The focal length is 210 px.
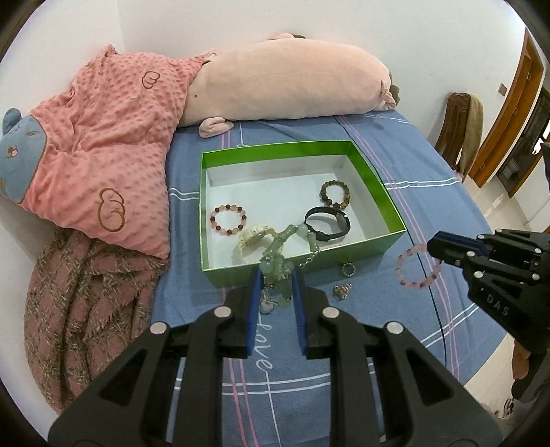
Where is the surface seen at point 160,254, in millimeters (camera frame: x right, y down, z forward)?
(-172, 54, 282)

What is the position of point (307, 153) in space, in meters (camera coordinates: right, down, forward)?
(0.062, -0.123, 0.377)

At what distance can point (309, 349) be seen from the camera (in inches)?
2.55

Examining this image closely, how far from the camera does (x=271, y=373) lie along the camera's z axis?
0.219 metres

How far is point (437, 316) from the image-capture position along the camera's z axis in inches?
10.01

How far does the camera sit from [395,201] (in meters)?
0.390

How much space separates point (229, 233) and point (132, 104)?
329 mm

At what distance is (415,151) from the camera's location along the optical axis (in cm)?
50.3

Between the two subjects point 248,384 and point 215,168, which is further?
point 215,168

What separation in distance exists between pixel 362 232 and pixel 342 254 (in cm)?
9.9

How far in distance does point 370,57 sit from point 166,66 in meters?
0.586

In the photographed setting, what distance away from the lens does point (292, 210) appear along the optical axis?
14.23 inches

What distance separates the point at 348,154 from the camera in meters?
0.391

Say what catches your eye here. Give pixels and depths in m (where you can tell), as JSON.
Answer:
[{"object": "pink pillow", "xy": [103, 155], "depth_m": 0.242}, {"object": "bed", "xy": [430, 193], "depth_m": 0.411}, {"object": "green bead bracelet", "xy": [278, 257]}, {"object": "long pink plush", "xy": [285, 89], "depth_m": 0.443}, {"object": "cream watch", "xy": [251, 231], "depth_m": 0.286}, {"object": "black band", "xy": [328, 223]}]

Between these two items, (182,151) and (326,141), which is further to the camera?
(182,151)

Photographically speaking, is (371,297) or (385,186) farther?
(385,186)

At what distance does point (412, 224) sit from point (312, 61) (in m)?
0.453

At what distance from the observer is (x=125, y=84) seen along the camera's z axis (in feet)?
0.969
